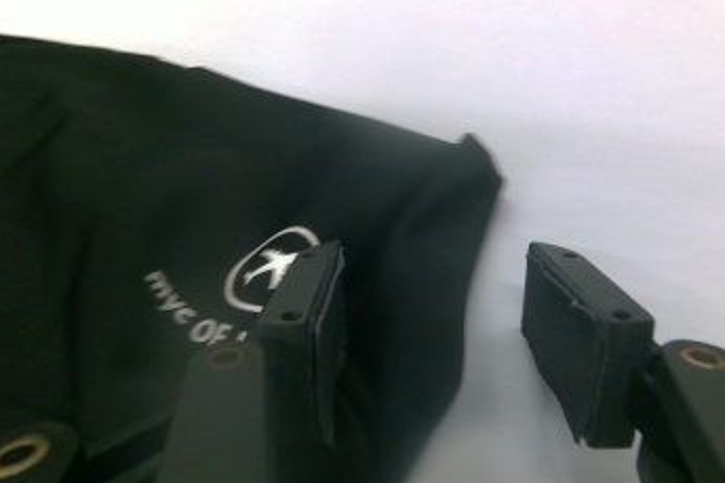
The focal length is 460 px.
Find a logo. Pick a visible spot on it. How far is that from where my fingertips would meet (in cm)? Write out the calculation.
Where the fingertips would meet: at (429, 279), depth ~ 11.2 cm
Logo: at (256, 275), depth ~ 11.6 cm
Ahead = object depth - fingertip depth = 11.6 - 11.2 = 0.4 cm
Right of the fingertips ~ -4.3 cm
Down from the fingertips ~ -0.1 cm
Total distance = sqrt(ahead**2 + right**2 + down**2) = sqrt(0.4**2 + (-4.3)**2 + (-0.1)**2) = 4.3 cm
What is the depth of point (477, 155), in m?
0.124
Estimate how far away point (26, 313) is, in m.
0.116
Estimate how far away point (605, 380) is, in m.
0.071
